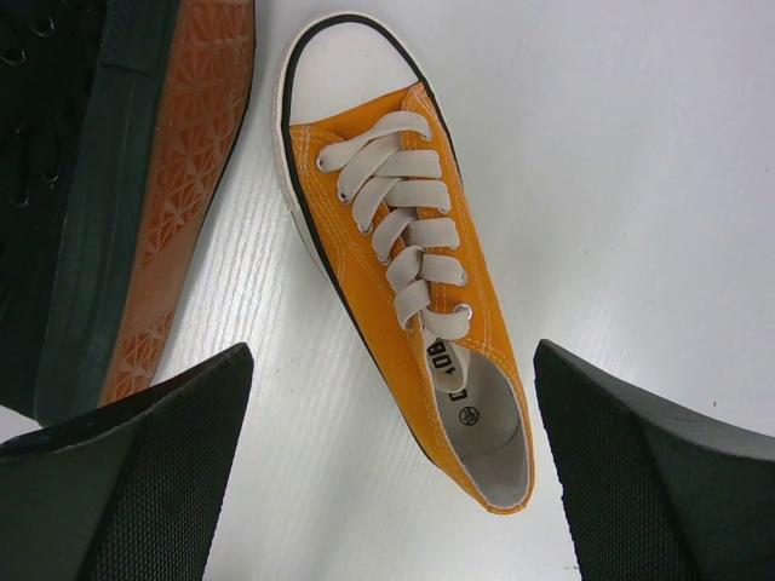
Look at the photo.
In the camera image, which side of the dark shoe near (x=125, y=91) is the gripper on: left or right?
right
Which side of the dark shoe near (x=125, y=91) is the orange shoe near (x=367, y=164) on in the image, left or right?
right
